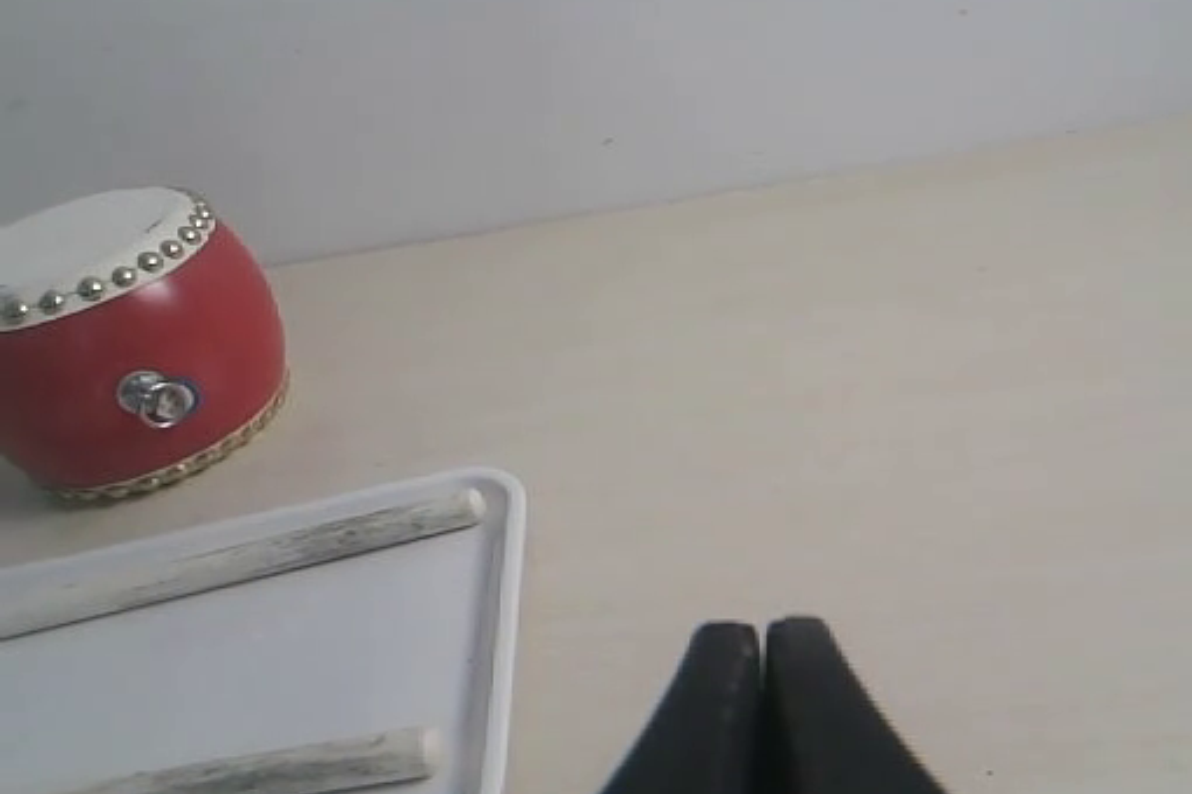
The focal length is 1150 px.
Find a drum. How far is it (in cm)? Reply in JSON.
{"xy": [139, 346], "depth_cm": 47.8}
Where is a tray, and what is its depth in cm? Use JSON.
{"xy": [496, 645], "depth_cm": 38.0}
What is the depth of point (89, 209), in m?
0.532
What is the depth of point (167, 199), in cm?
52.1
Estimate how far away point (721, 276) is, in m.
0.586
